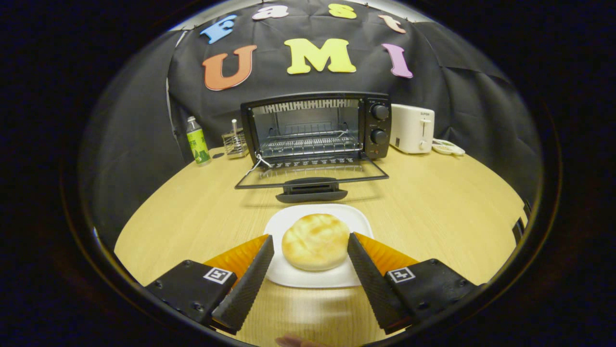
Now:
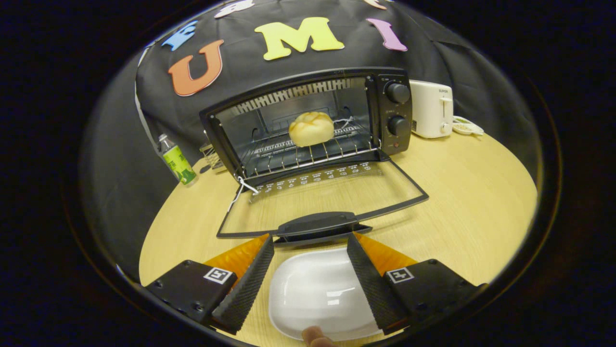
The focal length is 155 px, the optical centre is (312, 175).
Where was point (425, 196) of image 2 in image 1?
[386, 176]
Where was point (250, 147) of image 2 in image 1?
[266, 141]
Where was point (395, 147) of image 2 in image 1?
[376, 153]
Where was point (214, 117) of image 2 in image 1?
[250, 109]
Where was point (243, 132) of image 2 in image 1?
[264, 128]
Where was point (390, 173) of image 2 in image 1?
[367, 168]
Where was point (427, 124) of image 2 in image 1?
[407, 141]
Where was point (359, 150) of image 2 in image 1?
[347, 149]
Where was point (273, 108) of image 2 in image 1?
[289, 115]
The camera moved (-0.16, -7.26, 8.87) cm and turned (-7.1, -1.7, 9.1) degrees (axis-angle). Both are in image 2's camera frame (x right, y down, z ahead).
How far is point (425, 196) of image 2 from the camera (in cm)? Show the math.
Same point in image 1: (386, 176)
Lens distortion: too large to triangulate
Depth by eye ≈ 13.6 cm
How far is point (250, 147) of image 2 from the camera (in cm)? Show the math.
Same point in image 1: (266, 141)
Lens distortion: too large to triangulate
Depth by eye ≈ 32.4 cm
